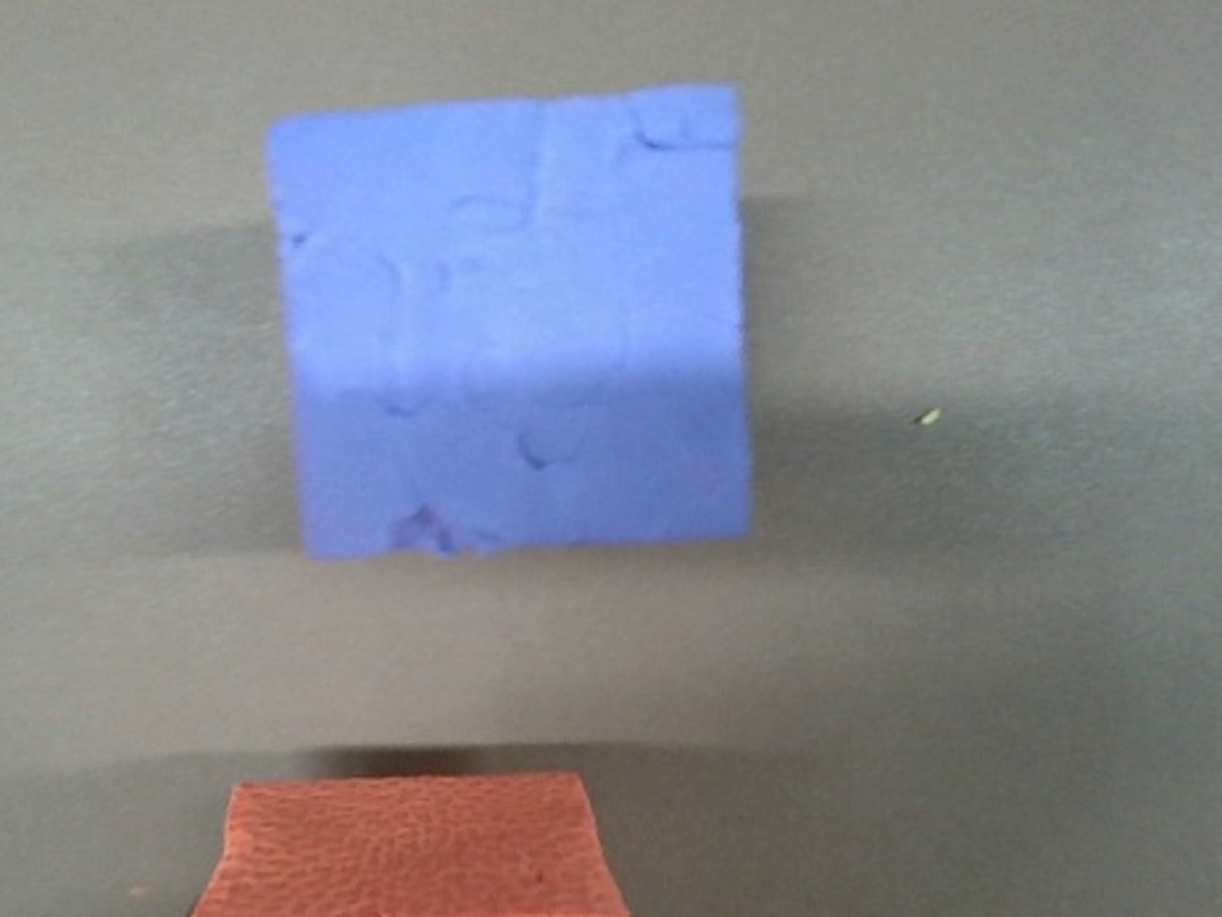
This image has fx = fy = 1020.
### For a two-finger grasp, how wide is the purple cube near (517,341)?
5.9 cm

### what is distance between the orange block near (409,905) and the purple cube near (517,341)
7.3 cm

